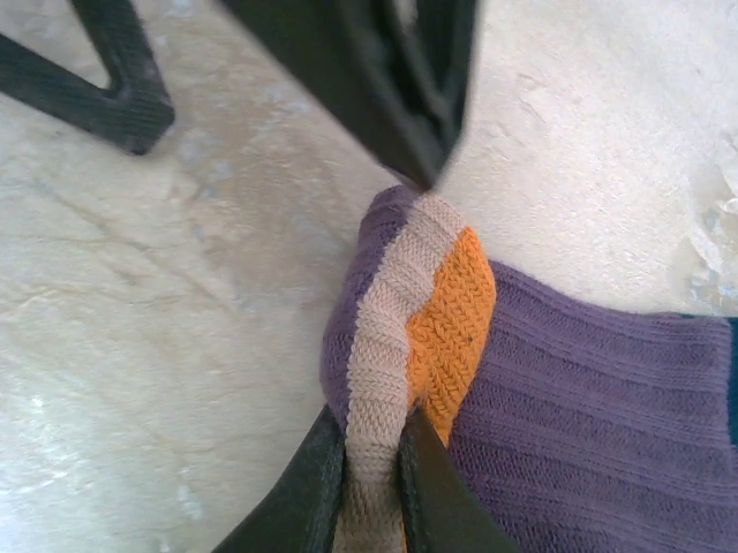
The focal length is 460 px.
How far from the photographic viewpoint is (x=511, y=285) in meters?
0.124

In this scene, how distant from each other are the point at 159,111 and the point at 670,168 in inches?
6.88

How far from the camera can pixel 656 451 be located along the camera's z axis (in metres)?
0.116

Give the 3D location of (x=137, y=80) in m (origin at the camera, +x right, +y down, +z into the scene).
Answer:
(-0.051, -0.043, 0.100)

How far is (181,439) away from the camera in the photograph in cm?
9.6

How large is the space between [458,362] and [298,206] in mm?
60

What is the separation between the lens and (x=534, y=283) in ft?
0.418

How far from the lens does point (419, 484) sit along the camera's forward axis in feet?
0.203

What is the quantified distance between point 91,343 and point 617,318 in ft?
0.450

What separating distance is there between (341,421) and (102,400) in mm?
55

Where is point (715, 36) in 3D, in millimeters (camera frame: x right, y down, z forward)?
(165, -112, 213)

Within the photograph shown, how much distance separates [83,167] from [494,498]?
126mm

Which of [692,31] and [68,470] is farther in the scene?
[692,31]

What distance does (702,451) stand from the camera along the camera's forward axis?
0.386 feet

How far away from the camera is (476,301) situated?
99 millimetres

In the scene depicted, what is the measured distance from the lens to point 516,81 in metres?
0.166

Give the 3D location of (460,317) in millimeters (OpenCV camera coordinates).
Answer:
(20, 9, 96)

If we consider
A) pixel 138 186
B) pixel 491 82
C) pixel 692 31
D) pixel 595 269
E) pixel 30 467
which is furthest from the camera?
pixel 692 31

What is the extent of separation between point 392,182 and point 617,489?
0.098 metres

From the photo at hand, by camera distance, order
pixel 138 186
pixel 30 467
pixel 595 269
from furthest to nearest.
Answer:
pixel 595 269 → pixel 138 186 → pixel 30 467

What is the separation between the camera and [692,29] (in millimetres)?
211

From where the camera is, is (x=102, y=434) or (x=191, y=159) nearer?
(x=102, y=434)

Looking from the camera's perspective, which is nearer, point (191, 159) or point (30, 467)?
point (30, 467)
